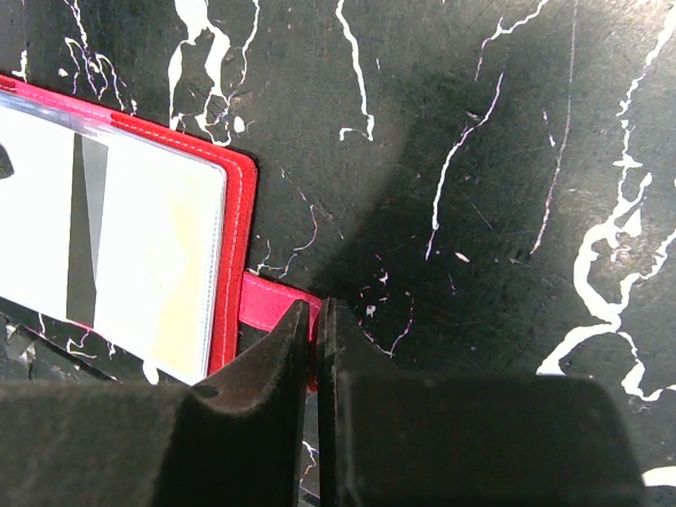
Is distance camera to the point at (x=590, y=66) smaller than 50 millimetres? Yes or no?
No
Relative to the point at (x=642, y=23), how far back does the point at (x=196, y=220) sit?
It's 55 millimetres farther away.
What distance separates the point at (x=196, y=220) from the point at (x=642, y=23)?
Around 132 millimetres, point to point.
In this picture, how far from the camera is the point at (x=120, y=49)?
The depth is 146 millimetres.
Which sits closer to the camera, the point at (x=618, y=8) or the point at (x=470, y=484), in this frame?
The point at (x=470, y=484), it seems.
Could you estimate how far the point at (x=390, y=282) is from the camera?
143 millimetres.
How long would a straight line from the point at (x=120, y=49) to the point at (x=618, y=8) be?
They're about 141 millimetres apart.
